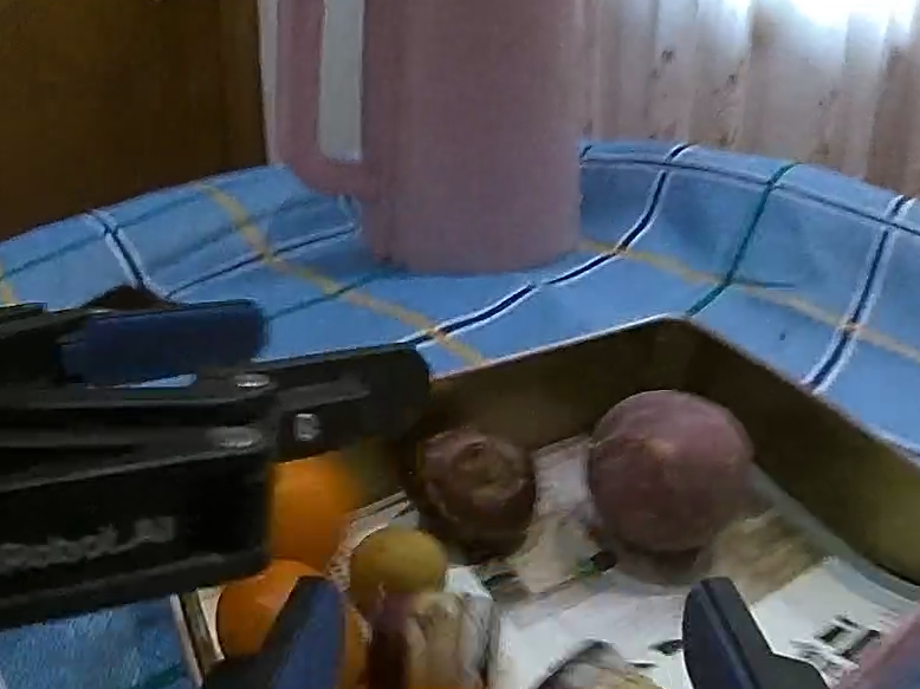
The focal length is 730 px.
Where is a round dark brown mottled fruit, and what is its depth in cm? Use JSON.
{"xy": [668, 462], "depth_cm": 19.7}
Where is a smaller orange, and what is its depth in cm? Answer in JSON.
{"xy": [313, 494], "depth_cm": 19.6}
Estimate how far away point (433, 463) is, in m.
0.217
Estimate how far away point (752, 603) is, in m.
0.207
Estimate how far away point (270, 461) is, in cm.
9.2
